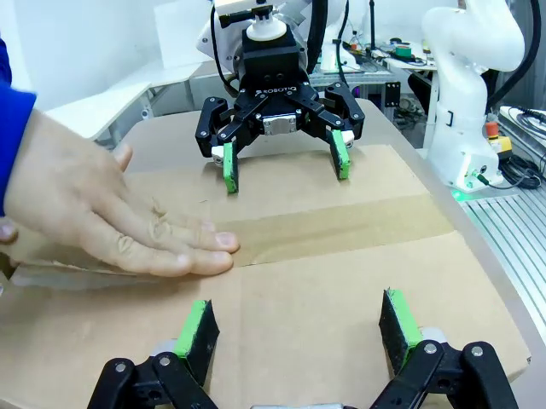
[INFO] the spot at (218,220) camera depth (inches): 9.1
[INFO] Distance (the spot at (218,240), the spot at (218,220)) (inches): 1.1
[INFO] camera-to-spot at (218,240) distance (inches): 8.1
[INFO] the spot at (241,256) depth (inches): 7.8
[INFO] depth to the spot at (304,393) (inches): 4.6
